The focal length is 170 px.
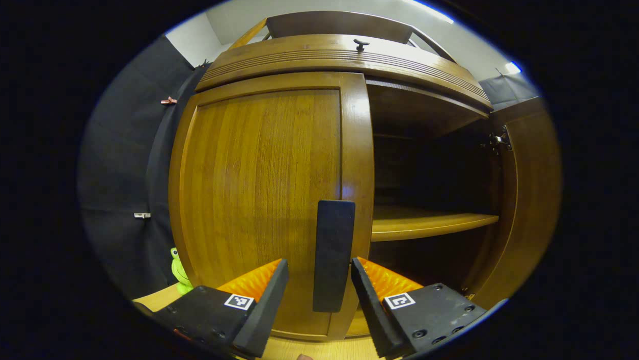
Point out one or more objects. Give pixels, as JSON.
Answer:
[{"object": "green toy frog", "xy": [178, 271]}, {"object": "dark knob", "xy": [360, 45]}]

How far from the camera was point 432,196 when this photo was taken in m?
0.411

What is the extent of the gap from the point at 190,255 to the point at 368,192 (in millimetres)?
278

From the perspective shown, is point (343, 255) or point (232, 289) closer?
point (232, 289)

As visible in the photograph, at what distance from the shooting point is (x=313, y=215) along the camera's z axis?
17.0 cm

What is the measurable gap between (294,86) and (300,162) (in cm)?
11.3

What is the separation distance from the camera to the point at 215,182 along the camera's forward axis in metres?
0.174

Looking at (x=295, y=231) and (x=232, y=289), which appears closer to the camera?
(x=232, y=289)

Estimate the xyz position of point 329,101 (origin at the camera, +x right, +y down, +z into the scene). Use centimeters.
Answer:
(1.2, -10.7, 17.5)

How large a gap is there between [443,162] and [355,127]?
36.0 cm

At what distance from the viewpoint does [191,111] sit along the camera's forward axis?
176 mm

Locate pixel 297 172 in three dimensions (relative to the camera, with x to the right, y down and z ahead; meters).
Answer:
(-0.023, -0.010, 0.173)

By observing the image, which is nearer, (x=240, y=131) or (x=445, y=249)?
(x=240, y=131)

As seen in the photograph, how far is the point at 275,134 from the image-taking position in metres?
0.175

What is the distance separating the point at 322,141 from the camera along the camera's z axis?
0.173 m

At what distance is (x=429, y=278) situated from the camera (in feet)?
1.028

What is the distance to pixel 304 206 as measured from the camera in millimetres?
171

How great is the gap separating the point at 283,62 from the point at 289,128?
0.446ft
